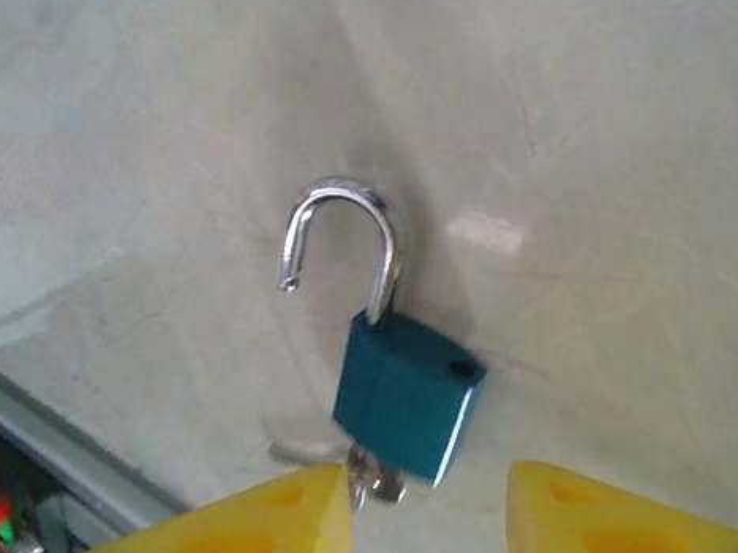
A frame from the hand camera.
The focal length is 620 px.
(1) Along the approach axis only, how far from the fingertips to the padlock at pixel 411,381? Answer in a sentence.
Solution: That'd be 1.7 cm.
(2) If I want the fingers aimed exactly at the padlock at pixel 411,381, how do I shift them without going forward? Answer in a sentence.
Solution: Adjust 0.2 cm to the left and 0.8 cm up.
